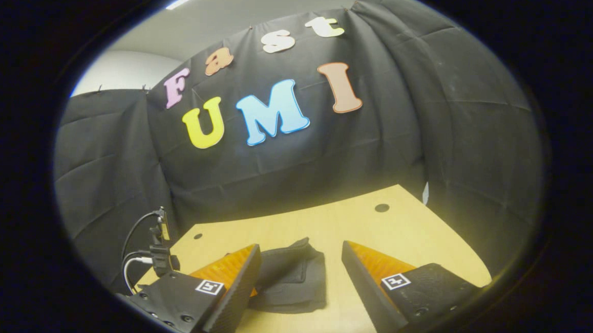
estimated depth of the table at pixel (405, 236) (mm): 340
depth at the jeans at pixel (293, 279) (mm): 294
pixel (171, 205) depth value (mm): 998
front-most of pixel (413, 250), pixel (224, 76): pixel (413, 250)
pixel (323, 140) depth estimate (mm): 770
viewer distance to pixel (273, 72) (mm): 723
relative depth pixel (317, 185) wrt pixel (334, 267) (mm): 504
